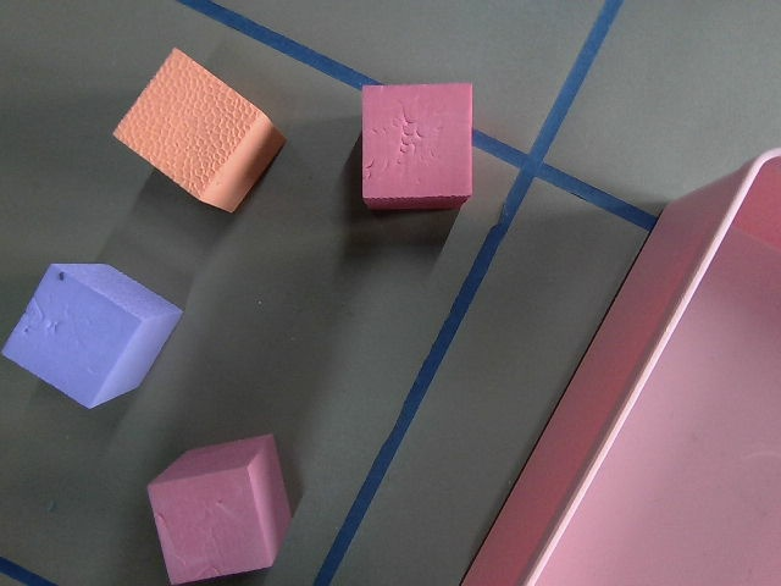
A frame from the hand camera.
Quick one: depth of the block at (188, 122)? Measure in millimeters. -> 308 millimeters
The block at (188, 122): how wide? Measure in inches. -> 3.1 inches
